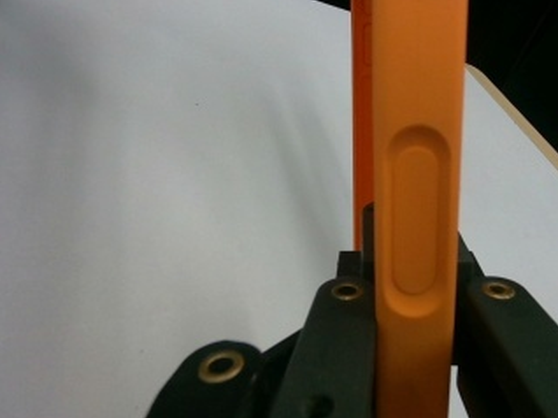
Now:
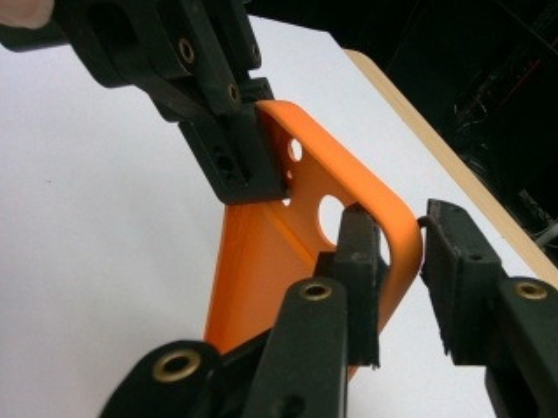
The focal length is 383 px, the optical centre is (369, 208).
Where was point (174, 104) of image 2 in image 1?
moved
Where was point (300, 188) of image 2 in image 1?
moved
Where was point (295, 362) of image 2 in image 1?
on the gripper
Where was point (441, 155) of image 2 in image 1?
[556, 165]
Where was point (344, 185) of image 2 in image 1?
moved
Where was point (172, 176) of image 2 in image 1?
[296, 125]
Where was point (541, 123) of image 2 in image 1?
out of view
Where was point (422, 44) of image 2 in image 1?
[532, 81]
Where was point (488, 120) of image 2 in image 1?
out of view
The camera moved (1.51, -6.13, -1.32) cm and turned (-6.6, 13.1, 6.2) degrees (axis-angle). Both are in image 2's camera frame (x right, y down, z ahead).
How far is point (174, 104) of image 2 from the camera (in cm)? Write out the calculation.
In image 1: it moved, so can't triangulate
Depth by eye ~ 9.3 cm
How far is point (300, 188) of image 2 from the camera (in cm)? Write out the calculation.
In image 1: it moved, so can't triangulate
Depth by eye ~ 11.6 cm
